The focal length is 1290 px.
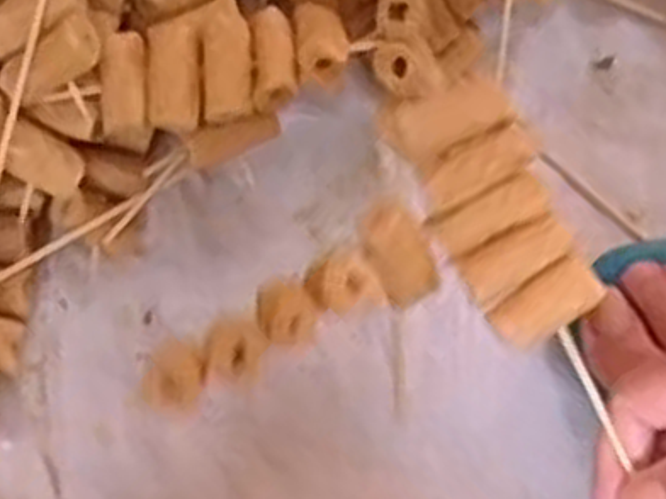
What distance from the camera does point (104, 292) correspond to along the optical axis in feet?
1.743

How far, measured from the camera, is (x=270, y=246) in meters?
0.552

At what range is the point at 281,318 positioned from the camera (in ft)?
1.336

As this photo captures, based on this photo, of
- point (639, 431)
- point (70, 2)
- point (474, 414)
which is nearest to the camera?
point (639, 431)

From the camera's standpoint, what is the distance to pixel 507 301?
42.8 cm

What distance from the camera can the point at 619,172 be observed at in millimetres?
565

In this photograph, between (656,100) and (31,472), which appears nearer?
(31,472)

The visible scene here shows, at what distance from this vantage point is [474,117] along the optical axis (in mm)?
414

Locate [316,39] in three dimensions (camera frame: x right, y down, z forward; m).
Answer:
(-0.006, -0.077, 0.481)

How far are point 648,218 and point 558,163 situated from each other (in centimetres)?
4.5

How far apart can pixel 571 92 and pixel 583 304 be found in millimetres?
168

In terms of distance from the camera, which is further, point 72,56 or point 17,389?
point 17,389

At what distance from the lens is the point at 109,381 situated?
523 millimetres

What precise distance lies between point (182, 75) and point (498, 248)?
0.474 ft

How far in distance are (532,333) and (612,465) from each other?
0.176 feet

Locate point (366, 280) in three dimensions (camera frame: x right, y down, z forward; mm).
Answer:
(11, 10, 413)

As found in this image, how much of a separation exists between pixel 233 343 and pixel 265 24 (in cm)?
14.4

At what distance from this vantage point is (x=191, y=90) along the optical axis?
49.1 cm

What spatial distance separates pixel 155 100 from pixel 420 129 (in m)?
0.121

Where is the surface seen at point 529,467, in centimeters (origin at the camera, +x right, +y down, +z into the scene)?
(8.0, 8.9, 52.7)

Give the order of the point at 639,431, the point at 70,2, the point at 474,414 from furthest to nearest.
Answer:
the point at 474,414 → the point at 70,2 → the point at 639,431

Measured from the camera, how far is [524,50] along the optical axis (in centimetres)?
56.8

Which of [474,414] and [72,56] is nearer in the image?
[72,56]
